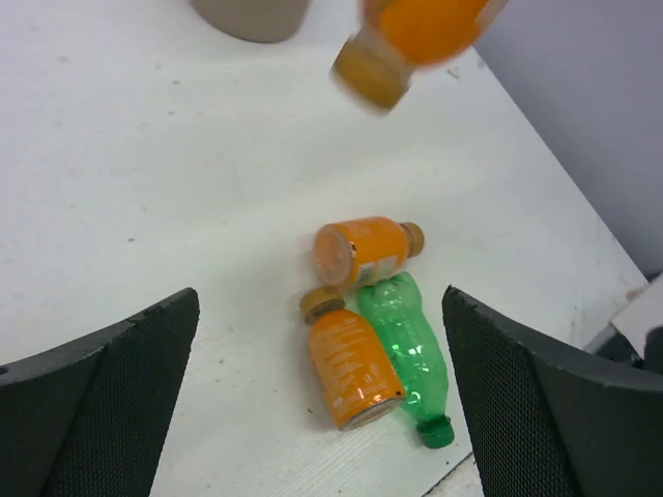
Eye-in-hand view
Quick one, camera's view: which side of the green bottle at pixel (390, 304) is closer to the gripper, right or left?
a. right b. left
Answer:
b
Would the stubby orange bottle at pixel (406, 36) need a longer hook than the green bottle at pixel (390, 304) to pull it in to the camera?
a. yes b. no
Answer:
b
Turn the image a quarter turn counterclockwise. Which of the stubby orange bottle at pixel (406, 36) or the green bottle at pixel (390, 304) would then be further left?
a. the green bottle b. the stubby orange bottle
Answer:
b
